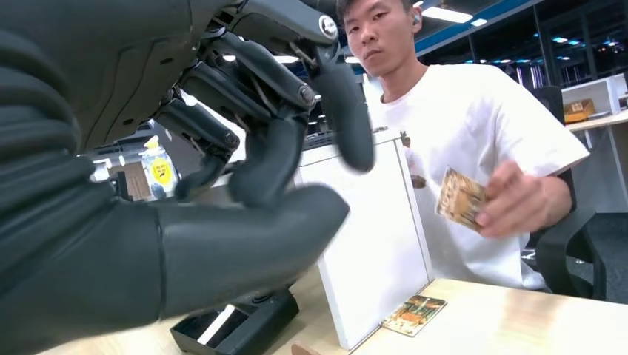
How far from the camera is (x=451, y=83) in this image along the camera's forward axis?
2.176ft

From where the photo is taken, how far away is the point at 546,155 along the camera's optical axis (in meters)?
0.565

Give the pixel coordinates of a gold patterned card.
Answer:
(461, 198)

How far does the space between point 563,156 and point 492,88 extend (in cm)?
17.7

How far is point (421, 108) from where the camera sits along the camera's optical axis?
2.267 feet

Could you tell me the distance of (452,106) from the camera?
654 mm

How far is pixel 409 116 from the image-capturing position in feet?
2.326

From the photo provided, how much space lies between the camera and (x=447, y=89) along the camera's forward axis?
66.4 cm

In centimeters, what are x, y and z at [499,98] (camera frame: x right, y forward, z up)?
(35.4, 60.9, 15.8)

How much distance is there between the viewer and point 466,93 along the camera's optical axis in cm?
64.2

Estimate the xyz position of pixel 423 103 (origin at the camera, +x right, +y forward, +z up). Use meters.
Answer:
(0.234, 0.688, 0.166)

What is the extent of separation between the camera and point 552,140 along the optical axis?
564mm
